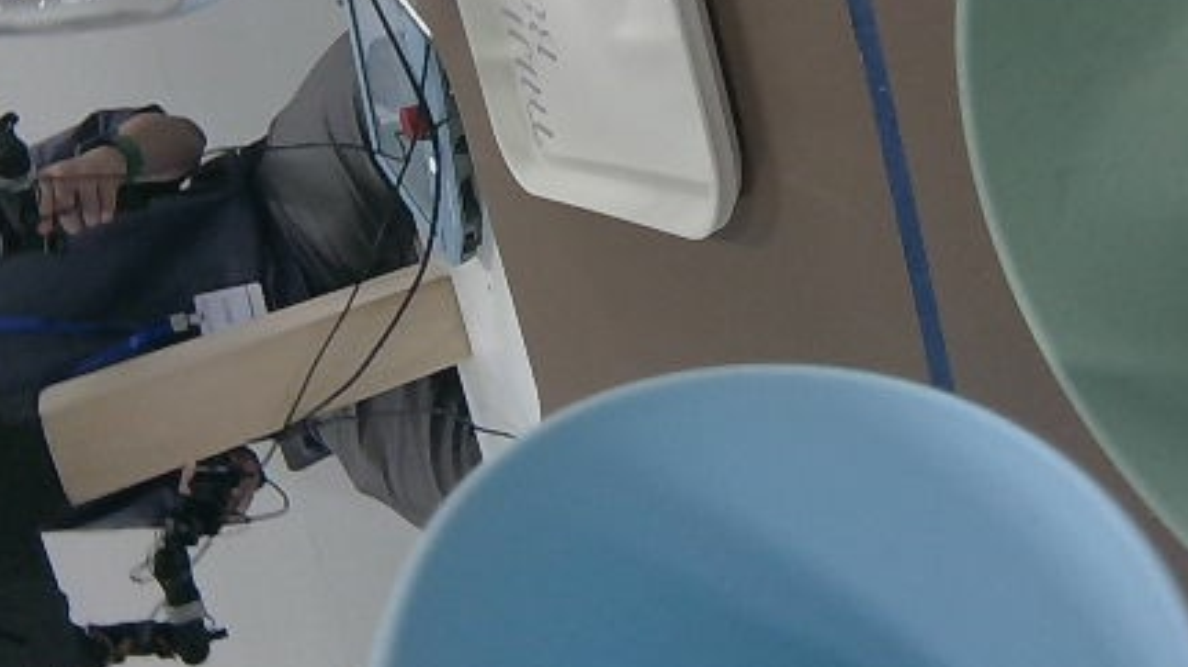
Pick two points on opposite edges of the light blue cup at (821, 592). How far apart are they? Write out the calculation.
True span ≈ 8.7 cm
Endpoints: (401, 592), (1178, 592)
Span in pixels = 1178 - 401 = 777 px
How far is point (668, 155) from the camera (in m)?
0.46
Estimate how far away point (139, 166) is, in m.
1.53
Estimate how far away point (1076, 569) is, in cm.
15.1
